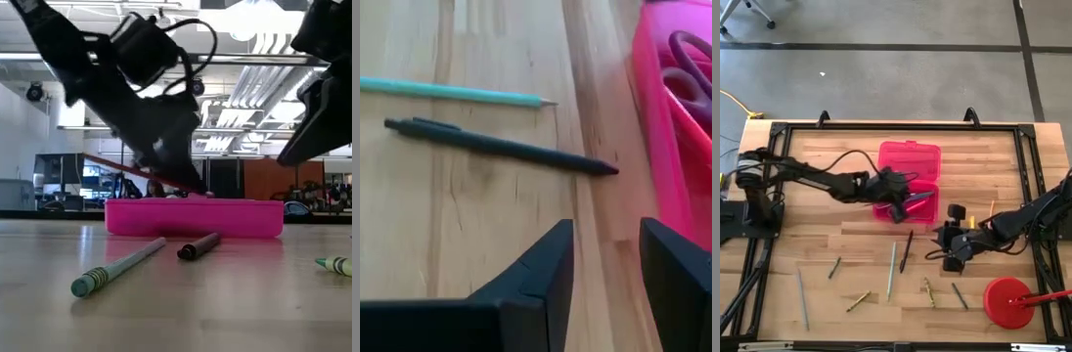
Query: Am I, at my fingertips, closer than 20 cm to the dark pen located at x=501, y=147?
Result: yes
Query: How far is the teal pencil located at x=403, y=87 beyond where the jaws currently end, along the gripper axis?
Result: 11 cm
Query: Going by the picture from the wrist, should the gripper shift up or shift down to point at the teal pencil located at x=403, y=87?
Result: up
